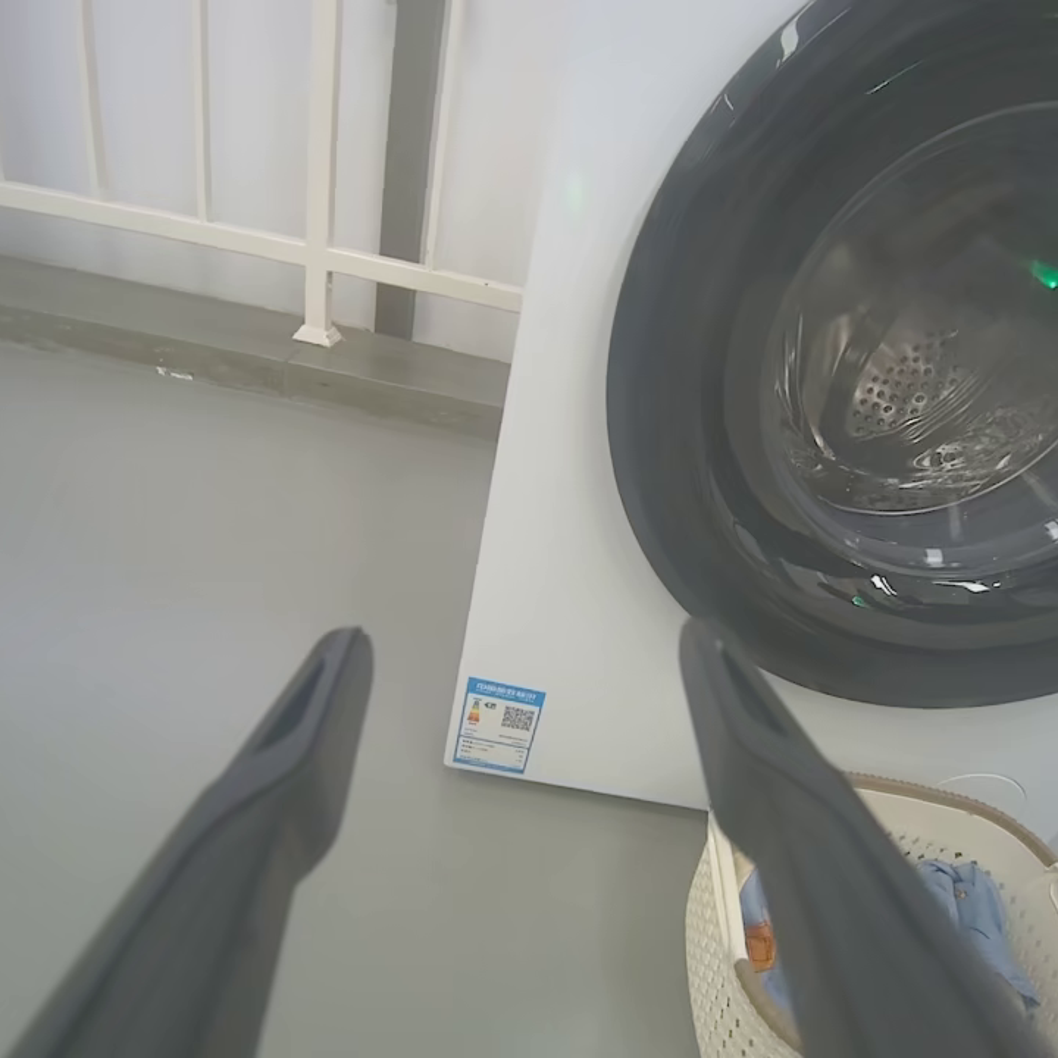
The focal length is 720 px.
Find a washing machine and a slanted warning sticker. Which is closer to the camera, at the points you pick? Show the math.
Washing machine: pixel (999, 276), depth ≈ 44.8 cm
Slanted warning sticker: pixel (504, 707), depth ≈ 60.8 cm
Depths: 44.8 < 60.8
Answer: washing machine
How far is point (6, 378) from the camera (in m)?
1.13
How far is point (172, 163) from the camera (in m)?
1.18
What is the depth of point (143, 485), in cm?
96.1
